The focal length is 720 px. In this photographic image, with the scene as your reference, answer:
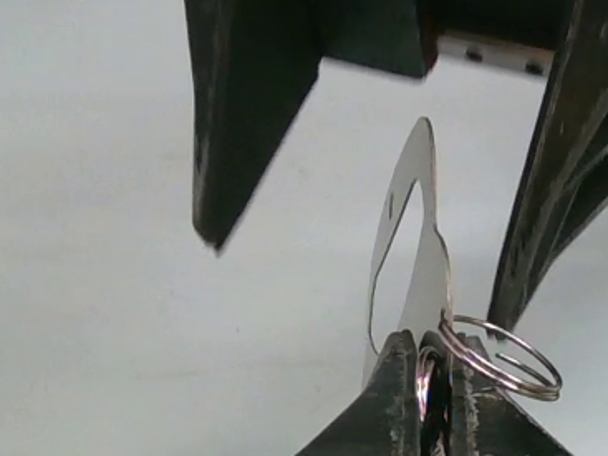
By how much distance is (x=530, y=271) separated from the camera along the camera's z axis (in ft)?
0.56

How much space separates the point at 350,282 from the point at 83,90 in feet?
1.18

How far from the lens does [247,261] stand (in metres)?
0.56

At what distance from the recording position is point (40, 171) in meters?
0.68

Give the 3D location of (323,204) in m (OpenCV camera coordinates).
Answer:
(0.018, -0.018, 0.568)

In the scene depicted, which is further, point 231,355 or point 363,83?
point 363,83

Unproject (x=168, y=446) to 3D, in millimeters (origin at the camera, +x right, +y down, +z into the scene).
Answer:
(-85, 142, 481)

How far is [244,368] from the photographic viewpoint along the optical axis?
50.0 cm

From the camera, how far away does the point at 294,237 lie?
1.824 ft

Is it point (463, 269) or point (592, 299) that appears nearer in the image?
point (592, 299)

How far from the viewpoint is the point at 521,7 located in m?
0.19

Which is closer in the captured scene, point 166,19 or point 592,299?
point 592,299

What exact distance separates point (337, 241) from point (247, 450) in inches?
6.48

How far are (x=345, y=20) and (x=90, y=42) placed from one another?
1.973ft

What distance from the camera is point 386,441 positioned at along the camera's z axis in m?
0.09

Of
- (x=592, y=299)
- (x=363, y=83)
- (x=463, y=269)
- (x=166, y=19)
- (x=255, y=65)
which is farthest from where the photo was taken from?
(x=166, y=19)

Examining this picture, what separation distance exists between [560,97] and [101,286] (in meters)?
0.48

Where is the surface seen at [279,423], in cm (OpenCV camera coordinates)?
(-1.5, 12.7, 46.8)

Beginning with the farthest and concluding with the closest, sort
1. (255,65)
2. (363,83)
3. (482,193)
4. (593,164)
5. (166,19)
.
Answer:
(166,19), (363,83), (482,193), (255,65), (593,164)

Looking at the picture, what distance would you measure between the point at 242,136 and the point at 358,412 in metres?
0.13

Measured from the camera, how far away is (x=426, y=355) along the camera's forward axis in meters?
0.13

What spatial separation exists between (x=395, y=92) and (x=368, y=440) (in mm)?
556

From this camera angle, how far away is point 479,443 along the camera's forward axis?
8.4cm
